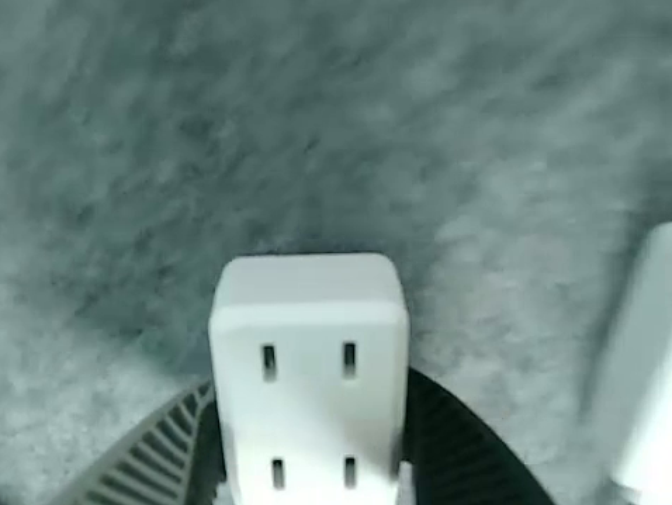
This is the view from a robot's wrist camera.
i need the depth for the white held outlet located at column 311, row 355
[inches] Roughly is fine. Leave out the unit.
4

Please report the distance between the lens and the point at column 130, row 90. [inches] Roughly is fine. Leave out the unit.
4

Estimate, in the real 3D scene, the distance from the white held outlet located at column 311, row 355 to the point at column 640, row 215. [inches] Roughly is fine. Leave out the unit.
3

